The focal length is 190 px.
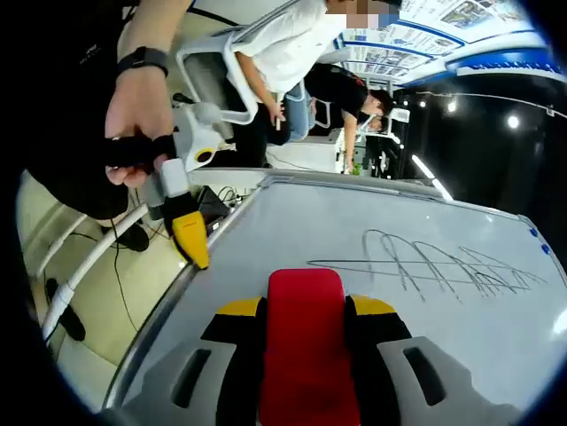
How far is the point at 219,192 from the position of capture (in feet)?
3.96

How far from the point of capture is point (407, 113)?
140.90 inches

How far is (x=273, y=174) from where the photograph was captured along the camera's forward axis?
0.32 meters

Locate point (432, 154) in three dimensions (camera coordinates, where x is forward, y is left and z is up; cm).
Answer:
(297.9, -271.0, 123.1)

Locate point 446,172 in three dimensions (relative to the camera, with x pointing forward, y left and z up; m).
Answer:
(2.545, -2.644, 0.767)

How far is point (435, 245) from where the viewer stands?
0.16 meters

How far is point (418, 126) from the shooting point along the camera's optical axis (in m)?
3.43

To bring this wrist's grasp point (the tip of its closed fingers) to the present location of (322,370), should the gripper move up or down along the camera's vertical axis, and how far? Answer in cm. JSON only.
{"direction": "down", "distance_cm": 2.3}

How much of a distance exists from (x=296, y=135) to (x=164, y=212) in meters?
1.38

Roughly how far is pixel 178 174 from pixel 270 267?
115 mm

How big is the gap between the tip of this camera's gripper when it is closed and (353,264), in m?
0.05

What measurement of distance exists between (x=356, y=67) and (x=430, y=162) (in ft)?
7.89

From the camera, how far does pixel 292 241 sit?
0.18 meters

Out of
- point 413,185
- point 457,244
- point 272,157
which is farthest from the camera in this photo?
point 272,157

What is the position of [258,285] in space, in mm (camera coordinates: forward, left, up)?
(141, 33, -56)

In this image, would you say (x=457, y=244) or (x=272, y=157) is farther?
(x=272, y=157)

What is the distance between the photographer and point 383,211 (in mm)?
223

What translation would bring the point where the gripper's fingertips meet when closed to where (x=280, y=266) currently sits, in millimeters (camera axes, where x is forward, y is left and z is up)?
(29, 28, 11)

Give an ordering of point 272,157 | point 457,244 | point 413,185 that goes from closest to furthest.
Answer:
1. point 457,244
2. point 413,185
3. point 272,157

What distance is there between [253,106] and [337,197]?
0.49 metres

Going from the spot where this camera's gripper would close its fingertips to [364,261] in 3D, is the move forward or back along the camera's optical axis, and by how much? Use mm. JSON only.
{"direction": "forward", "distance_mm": 29}

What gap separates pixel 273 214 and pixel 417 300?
0.18m

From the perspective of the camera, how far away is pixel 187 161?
0.19 metres

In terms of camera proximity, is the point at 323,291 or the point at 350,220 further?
the point at 350,220

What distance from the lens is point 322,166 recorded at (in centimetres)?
182.4

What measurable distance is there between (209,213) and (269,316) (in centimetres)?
113.6

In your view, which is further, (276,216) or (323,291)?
(276,216)
